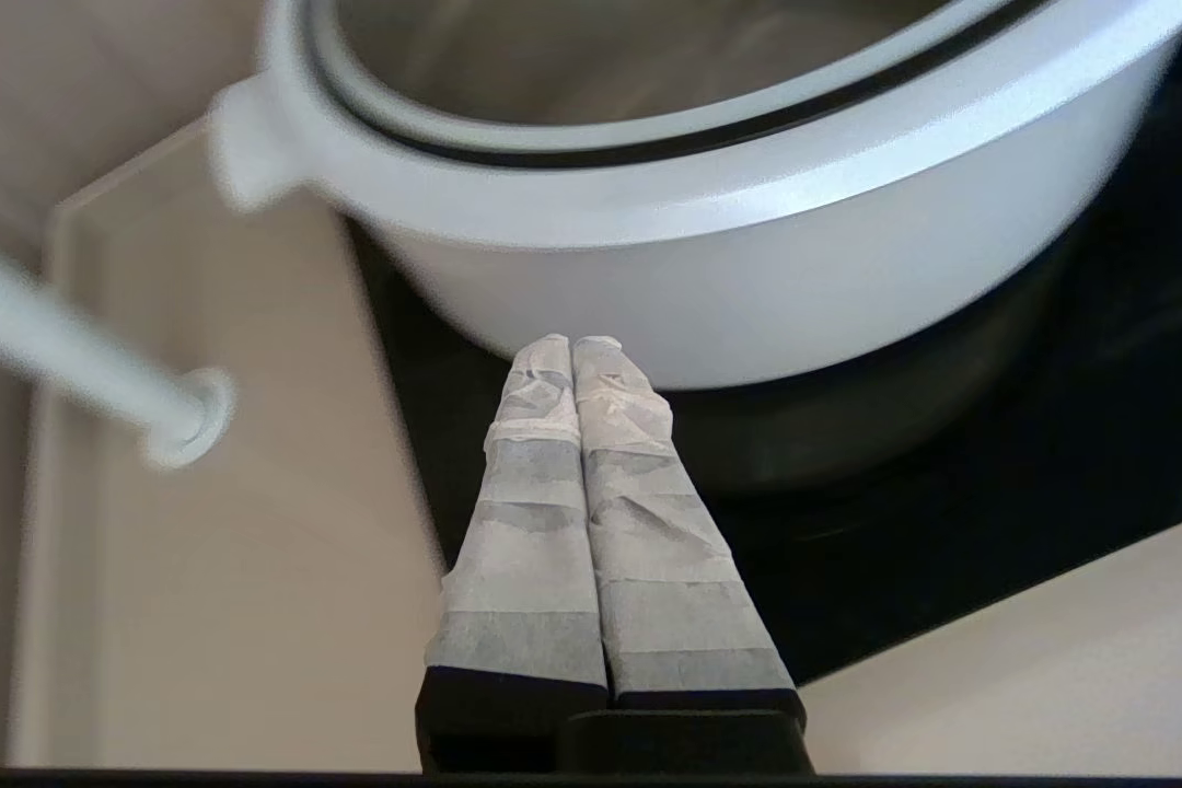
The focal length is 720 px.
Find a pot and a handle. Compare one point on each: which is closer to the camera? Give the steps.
Pot: pixel (779, 220), depth ≈ 19.0 cm
Handle: pixel (259, 173), depth ≈ 29.4 cm
Comparison: 19.0 < 29.4
Closer to the camera: pot
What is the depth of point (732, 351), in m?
0.245
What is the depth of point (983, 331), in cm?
25.1
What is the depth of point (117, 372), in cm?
33.2
